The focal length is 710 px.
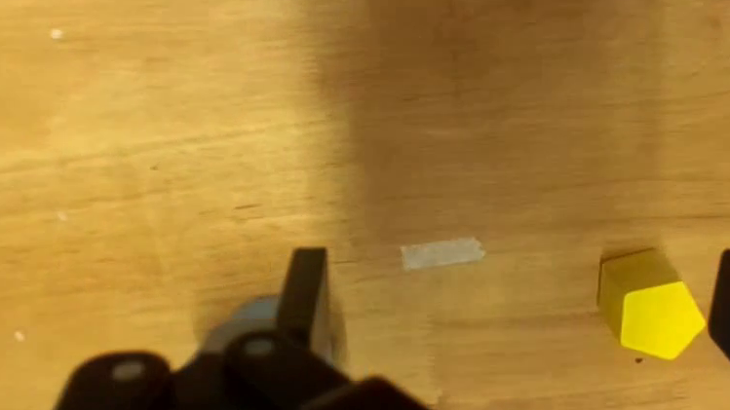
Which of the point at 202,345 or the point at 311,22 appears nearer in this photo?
the point at 311,22

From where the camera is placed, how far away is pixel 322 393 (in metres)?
0.097

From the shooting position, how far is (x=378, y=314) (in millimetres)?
364

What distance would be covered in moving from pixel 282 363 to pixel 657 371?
0.304 metres

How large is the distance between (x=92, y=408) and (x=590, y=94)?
282mm

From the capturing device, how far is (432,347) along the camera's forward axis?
0.366 metres

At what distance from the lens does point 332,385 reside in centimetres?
10.0

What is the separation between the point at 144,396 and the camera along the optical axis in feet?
0.330

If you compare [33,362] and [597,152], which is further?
[33,362]

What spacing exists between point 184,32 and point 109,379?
0.850ft

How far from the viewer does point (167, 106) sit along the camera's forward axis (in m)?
0.345

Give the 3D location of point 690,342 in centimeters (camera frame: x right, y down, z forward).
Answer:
(16.6, 7.0, 35.5)

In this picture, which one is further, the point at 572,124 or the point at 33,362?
the point at 33,362

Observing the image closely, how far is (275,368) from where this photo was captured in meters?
0.108

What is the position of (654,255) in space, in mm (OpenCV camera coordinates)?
(141, 25, 343)

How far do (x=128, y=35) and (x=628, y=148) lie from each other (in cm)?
24.0

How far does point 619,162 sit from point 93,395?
0.946 ft

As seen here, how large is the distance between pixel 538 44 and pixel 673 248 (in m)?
0.122

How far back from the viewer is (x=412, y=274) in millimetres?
357

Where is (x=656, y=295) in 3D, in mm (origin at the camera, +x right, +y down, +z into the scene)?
(134, 42, 322)

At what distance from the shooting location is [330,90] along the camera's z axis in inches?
13.27
